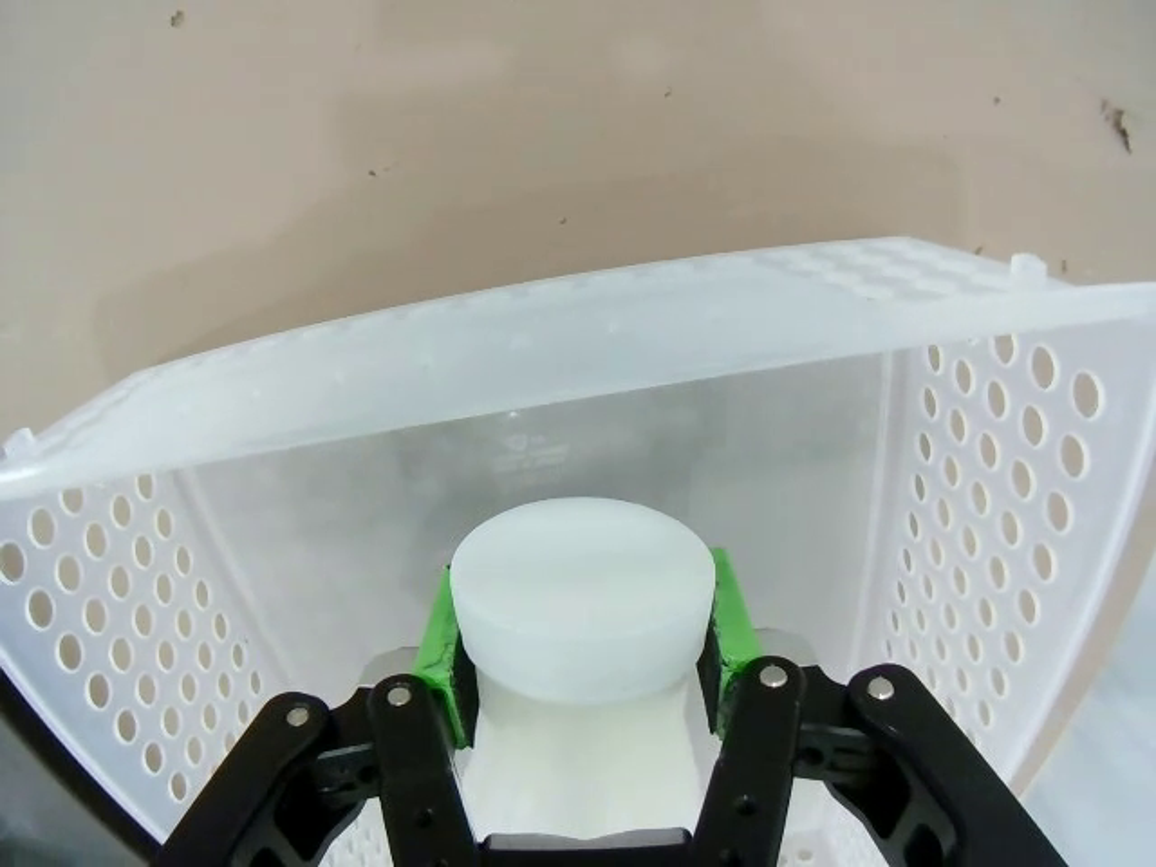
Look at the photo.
**Question:** how far apart the white lattice basket at column 916, row 479 and the white cap at column 584, row 595
Answer in centimetres. Tell me briefly.
**Answer:** Around 10.0cm, point to point.

**Question:** Find the true width of the white cap at column 584, row 595. Answer in centimetres. Tell me briefly.
**Answer:** Something like 4.8cm.

**Question:** Between the white cap at column 584, row 595 and the white lattice basket at column 916, row 479, which is further from where the shot was taken? Answer in a sentence.
**Answer:** The white lattice basket is the more distant one.

